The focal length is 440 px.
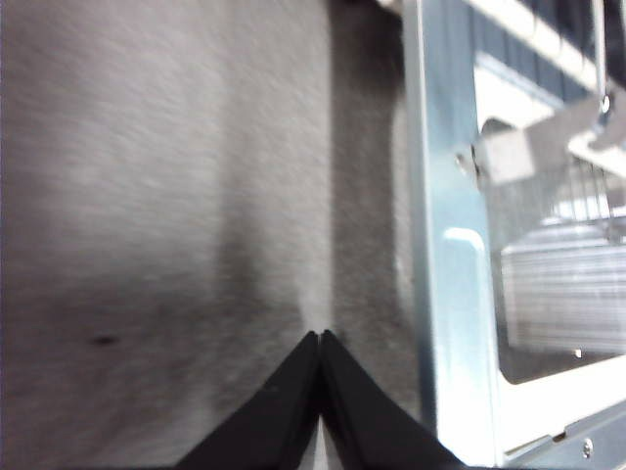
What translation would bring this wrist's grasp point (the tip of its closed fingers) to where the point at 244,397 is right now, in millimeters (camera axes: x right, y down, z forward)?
(-22, 16, 1)

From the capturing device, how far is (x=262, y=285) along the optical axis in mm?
134

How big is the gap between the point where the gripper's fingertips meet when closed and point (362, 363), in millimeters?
37

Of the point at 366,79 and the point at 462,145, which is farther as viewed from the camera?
the point at 366,79

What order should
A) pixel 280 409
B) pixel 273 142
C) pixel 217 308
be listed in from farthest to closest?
pixel 273 142
pixel 217 308
pixel 280 409

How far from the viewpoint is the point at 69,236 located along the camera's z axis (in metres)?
0.103

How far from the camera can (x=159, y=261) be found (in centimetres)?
11.5

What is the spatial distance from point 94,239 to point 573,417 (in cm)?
16.5

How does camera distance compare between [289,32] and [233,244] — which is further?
[289,32]

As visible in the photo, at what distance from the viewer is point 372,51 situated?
0.182m

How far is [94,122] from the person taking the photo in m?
0.110

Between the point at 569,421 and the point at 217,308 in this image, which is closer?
the point at 217,308

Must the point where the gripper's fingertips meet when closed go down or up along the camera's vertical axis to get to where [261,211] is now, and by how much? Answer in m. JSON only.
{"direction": "up", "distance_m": 0.037}

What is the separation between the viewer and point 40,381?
96mm

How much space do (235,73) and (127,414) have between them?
0.329ft

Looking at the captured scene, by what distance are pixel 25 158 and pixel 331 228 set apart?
0.090 metres

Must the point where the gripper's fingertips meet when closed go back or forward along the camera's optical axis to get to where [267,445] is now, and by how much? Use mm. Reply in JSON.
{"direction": "back", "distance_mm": 51}

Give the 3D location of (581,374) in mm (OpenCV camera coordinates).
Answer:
(100, 53, 171)

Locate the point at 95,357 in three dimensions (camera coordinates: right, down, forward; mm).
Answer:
(-52, 28, 103)

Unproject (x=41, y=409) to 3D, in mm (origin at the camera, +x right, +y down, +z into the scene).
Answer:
(-59, 37, 95)

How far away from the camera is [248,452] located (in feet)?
0.231

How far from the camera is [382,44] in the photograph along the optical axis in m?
0.187

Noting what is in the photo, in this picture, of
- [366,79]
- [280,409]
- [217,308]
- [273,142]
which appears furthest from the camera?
[366,79]

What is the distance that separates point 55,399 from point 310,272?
0.077 meters

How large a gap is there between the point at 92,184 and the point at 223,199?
34 mm

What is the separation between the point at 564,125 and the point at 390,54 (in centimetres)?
7.6

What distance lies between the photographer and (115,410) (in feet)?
0.341
